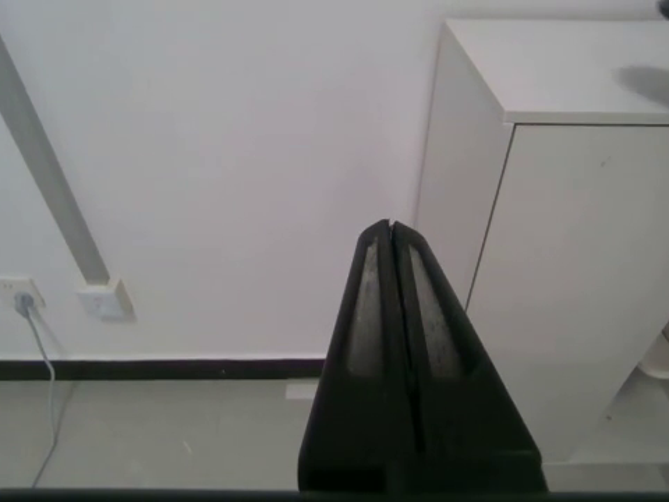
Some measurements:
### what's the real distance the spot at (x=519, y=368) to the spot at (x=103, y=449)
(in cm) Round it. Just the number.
89

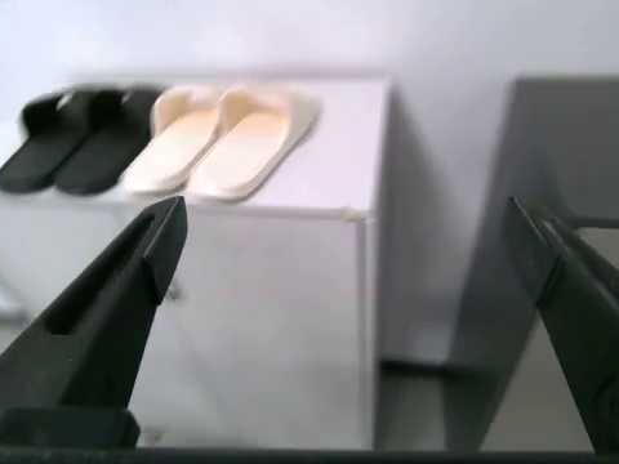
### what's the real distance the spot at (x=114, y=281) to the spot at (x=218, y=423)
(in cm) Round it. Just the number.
112

